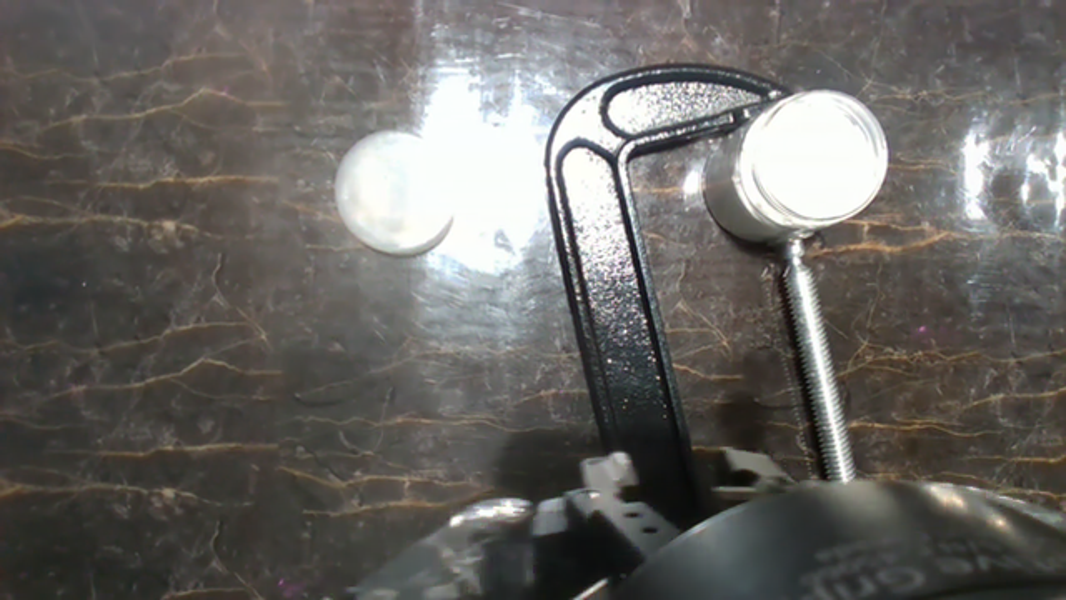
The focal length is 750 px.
Check whether the width of the lid at pixel (393, 192) is under 100 mm.
1: Yes 2: No
Answer: 1
What distance is the lid at pixel (393, 192) from the camera at?
1: 402 mm 2: 212 mm
Answer: 1
If I'm looking through this camera, how far away is the jar at pixel (797, 164)?
1: 353 mm 2: 710 mm
Answer: 1
